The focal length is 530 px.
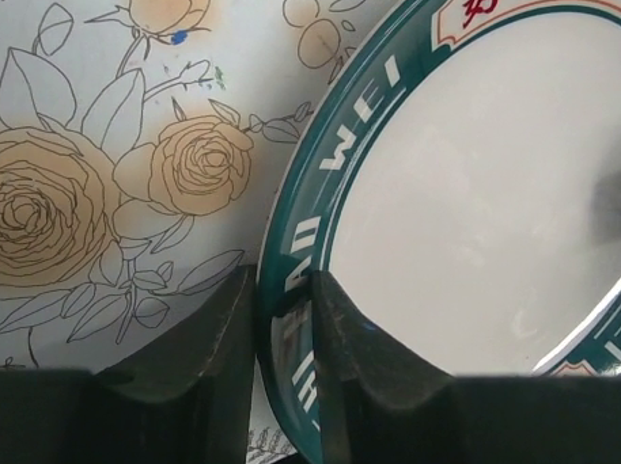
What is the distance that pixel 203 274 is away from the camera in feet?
0.473

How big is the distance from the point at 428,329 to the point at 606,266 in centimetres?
8.7

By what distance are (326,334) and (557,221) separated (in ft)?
0.453

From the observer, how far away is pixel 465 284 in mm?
192

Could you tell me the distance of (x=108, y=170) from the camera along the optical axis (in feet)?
0.394

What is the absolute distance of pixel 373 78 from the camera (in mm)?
128

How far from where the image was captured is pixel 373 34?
0.405ft

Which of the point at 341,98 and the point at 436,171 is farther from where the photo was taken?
the point at 436,171

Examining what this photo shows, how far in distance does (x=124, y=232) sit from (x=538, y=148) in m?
0.134

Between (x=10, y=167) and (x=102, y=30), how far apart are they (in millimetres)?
35

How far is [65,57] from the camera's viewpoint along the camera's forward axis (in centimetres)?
10.6

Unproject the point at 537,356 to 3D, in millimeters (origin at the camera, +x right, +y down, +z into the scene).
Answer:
(95, 52, 228)

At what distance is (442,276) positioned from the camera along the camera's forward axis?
18.4 centimetres

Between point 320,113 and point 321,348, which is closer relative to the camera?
point 321,348

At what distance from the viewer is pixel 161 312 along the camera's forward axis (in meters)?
0.142

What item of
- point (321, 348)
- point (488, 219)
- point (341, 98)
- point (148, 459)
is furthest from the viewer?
point (488, 219)

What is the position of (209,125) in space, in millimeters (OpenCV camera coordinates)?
(-24, -26, 128)

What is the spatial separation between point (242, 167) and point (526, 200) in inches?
4.15

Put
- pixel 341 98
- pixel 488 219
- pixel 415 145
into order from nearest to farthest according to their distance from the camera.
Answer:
pixel 341 98, pixel 415 145, pixel 488 219

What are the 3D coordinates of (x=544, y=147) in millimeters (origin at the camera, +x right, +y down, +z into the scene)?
(78, -28, 180)

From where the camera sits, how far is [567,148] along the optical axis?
0.185 metres

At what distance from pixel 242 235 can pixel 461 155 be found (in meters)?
0.072

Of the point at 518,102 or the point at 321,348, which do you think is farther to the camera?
the point at 518,102
